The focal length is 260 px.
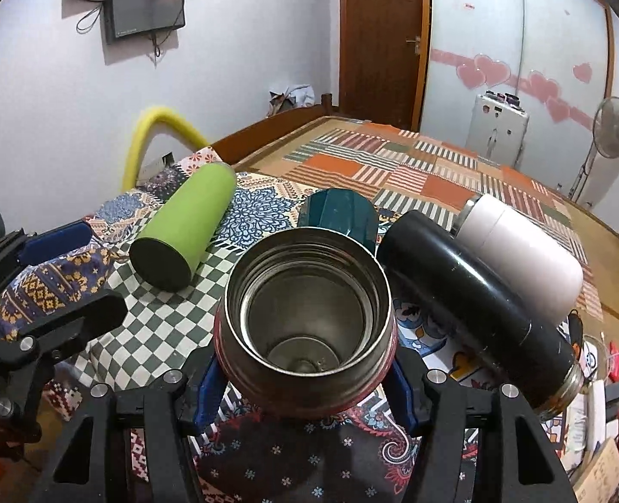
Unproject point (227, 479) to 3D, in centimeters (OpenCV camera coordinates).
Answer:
(-5.0, 14.1, 11.3)

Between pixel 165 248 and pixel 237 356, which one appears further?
pixel 165 248

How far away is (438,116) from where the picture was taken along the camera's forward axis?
5.515ft

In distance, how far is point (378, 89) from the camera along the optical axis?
2267 millimetres

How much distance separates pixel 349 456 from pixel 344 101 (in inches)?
118.22

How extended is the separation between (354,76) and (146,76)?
2.117 metres

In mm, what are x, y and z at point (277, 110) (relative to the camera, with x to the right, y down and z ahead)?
(-223, -1023, 1724)

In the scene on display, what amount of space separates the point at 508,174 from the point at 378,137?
62.5 cm

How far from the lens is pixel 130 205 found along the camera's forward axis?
1.588ft

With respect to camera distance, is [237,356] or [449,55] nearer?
[237,356]

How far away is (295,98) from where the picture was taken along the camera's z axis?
1676 mm

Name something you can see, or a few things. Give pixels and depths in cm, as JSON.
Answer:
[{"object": "black flask", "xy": [477, 293], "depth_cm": 15.6}, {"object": "white flask", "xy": [520, 255], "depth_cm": 16.7}, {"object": "red cup", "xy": [306, 319], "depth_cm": 11.4}]

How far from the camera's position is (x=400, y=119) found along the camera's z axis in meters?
2.346

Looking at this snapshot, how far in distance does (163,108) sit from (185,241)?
126.3cm

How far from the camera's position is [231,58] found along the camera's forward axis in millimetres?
1267

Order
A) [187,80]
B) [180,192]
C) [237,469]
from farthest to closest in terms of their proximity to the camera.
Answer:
[187,80] > [180,192] > [237,469]

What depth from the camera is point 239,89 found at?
1.449m

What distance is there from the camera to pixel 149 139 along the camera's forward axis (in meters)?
1.045
